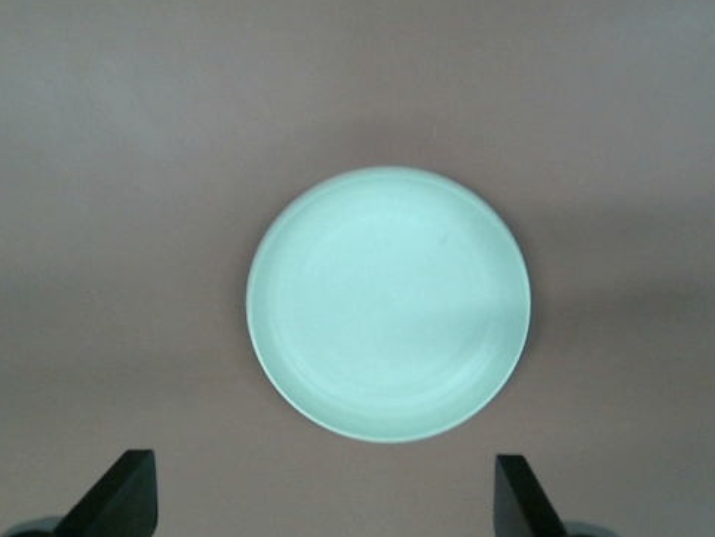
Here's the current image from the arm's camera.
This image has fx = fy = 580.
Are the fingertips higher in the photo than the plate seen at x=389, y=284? no
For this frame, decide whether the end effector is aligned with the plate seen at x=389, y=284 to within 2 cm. no
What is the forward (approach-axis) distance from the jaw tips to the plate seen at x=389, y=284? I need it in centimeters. 31.8 cm
